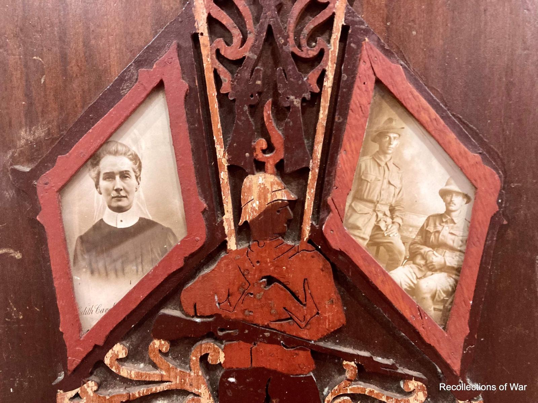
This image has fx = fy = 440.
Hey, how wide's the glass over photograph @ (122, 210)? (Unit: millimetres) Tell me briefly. About 70 millimeters across.
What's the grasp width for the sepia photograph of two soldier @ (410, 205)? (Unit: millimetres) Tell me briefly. Somewhere near 70 millimeters.
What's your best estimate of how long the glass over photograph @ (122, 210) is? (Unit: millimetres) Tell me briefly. Approximately 137 millimeters.
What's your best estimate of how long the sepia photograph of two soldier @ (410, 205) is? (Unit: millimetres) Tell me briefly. 130 millimeters end to end.
